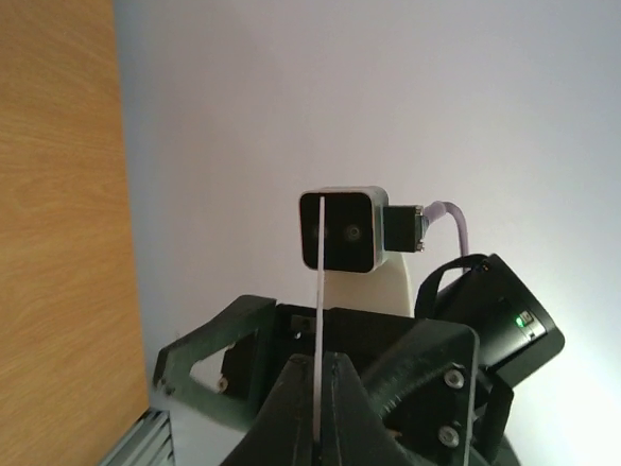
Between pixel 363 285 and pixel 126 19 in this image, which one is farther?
pixel 126 19

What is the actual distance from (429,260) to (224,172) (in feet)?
1.112

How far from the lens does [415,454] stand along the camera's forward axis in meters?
0.155

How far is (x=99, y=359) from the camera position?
0.527m

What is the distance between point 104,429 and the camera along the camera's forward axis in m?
0.531

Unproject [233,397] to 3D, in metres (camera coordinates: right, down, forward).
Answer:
(-0.037, 0.078, 0.198)

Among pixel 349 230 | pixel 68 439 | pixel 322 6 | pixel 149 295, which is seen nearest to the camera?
pixel 349 230

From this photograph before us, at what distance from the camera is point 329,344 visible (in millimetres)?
199

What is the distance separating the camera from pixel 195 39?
0.626 metres

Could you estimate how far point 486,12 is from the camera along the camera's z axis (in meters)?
0.578

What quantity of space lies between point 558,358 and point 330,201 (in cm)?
58.9

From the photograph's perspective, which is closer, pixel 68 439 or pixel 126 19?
pixel 68 439

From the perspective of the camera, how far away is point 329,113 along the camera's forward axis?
24.34 inches

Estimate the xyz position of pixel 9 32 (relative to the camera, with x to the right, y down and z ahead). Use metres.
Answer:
(-0.298, -0.198, 0.408)

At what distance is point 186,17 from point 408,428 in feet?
2.148

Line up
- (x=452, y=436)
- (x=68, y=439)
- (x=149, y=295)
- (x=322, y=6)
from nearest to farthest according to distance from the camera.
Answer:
(x=452, y=436) → (x=68, y=439) → (x=322, y=6) → (x=149, y=295)

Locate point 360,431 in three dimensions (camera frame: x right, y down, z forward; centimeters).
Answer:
(0.7, 2.9, 6.1)

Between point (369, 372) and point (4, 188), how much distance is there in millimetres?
415

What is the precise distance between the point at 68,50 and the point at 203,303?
391mm

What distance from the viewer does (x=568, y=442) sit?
0.640 meters

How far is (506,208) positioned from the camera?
23.85 inches

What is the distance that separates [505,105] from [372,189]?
1.587ft

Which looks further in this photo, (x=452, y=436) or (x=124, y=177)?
(x=124, y=177)
